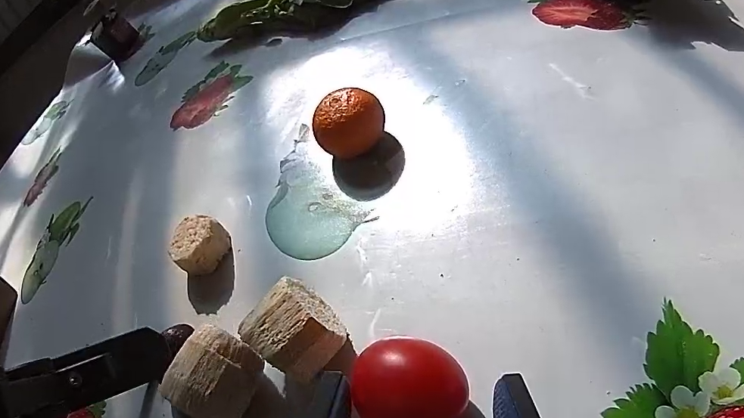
If a second camera were placed far out along the first camera's view direction, facing back at it, which object would it see as more distant, the red tomato near <406, 385> or the orange near <347, 122>? Answer in JSON.
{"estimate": "the red tomato"}
Turn the image upside down: which of the orange near <347, 122> or the red tomato near <406, 385> would now appear lower? Answer in JSON.
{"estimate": "the orange"}
